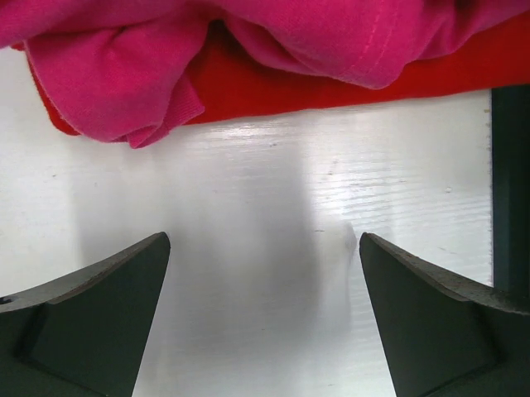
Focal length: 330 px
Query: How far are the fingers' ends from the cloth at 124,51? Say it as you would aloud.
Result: nine centimetres
